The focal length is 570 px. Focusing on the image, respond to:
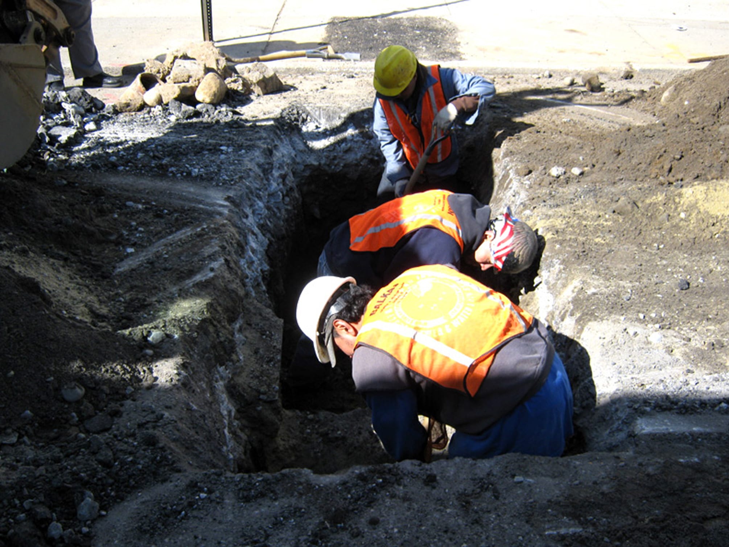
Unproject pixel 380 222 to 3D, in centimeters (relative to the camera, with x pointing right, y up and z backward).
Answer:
(10, 32, -358)

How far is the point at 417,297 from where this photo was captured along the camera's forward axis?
248 cm

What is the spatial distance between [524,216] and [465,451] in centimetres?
222

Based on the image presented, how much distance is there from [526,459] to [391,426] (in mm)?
587

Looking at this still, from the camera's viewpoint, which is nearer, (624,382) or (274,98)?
(624,382)

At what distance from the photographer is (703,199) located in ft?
13.1

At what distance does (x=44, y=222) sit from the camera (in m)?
3.42

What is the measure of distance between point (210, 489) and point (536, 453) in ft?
4.81

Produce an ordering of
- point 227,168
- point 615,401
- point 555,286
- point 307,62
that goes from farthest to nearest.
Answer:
point 307,62 → point 227,168 → point 555,286 → point 615,401

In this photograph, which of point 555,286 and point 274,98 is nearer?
point 555,286

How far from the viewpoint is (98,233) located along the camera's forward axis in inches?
141

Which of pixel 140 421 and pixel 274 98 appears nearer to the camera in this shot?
pixel 140 421

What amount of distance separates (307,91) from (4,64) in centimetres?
322

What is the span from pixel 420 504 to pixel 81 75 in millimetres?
5963

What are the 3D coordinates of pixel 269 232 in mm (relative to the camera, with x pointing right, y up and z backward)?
(-755, 328, -4570)

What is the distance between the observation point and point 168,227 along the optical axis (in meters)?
3.79

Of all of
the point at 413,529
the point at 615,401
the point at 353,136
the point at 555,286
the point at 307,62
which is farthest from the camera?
the point at 307,62

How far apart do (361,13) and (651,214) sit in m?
6.77

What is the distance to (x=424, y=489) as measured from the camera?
227 centimetres

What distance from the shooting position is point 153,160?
453 cm

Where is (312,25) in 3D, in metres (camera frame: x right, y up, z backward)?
(-0.80, 3.80, -8.77)

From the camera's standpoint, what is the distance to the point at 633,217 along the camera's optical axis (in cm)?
405

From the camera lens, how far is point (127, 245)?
11.8 feet
